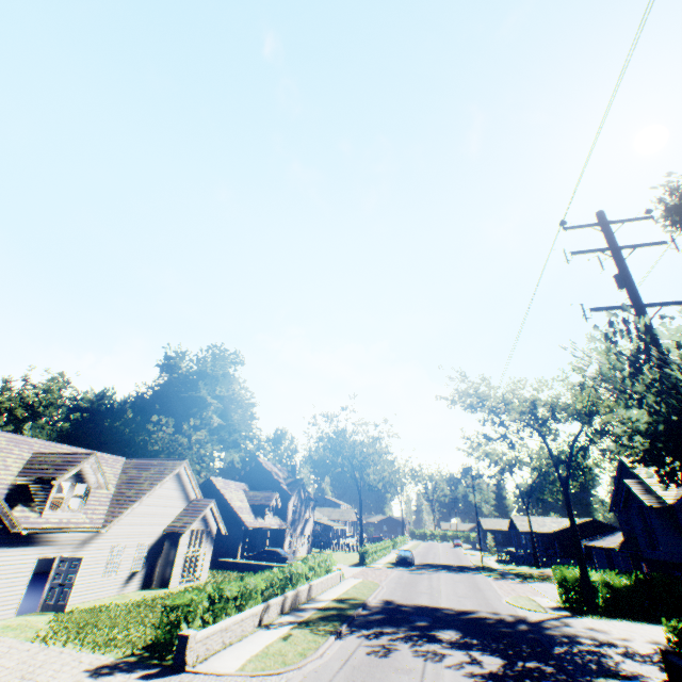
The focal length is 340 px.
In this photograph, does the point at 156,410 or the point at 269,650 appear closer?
the point at 269,650

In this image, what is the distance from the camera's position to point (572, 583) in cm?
2331

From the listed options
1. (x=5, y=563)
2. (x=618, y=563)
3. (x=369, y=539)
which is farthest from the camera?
(x=369, y=539)

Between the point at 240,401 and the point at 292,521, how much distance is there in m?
36.9

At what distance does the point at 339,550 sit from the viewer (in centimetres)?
5403

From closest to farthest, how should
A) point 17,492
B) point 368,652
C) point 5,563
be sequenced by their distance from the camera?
point 368,652, point 5,563, point 17,492

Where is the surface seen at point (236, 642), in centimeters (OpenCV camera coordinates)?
(-406, 1165, 1320)

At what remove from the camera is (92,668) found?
34.8ft

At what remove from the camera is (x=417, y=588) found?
87.8ft

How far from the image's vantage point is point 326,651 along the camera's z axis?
13117 mm

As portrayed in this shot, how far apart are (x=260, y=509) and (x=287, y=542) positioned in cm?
746

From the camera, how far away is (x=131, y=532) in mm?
20766

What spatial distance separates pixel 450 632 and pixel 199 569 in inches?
734

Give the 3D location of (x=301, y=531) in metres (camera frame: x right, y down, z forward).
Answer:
(-5.41, 25.75, 46.16)

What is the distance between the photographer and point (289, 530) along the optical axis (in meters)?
42.6

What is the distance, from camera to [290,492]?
4362cm

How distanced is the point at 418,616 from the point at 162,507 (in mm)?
17431

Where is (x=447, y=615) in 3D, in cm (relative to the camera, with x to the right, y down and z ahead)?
(601, 1557, 1934)

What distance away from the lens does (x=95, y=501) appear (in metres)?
20.0

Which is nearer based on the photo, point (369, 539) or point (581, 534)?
point (581, 534)

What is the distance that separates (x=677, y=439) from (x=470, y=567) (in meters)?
44.6

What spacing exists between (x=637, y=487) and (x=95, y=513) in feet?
132

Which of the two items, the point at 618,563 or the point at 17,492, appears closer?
the point at 17,492
